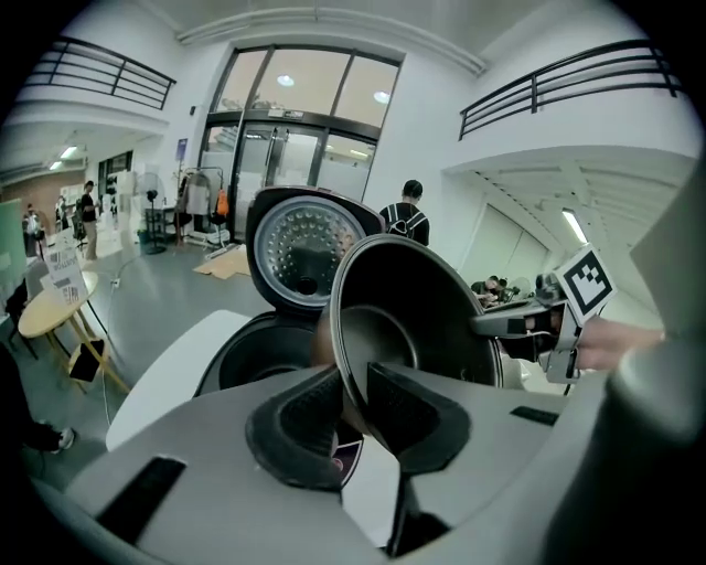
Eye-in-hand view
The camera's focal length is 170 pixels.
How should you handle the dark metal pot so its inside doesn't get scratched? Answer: Grip it gently by the rim and avoid scraping the inner surface with hard fingertips.
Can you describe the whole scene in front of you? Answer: My gripper is at the rim of a dark metal pot, next to an open rice cooker on a white table. Behind it is a bright, high-ceilinged room with tall glass doors and railings on the upper level. Several people are in the background, along with a clothes rack, a standing fan and a small wooden table.
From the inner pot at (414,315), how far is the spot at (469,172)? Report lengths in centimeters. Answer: 370.1 cm
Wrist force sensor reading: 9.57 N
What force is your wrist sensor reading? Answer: 9.57 N
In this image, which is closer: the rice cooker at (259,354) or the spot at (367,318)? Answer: The spot at (367,318)
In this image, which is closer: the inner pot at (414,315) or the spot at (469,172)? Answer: The inner pot at (414,315)
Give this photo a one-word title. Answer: Cooking
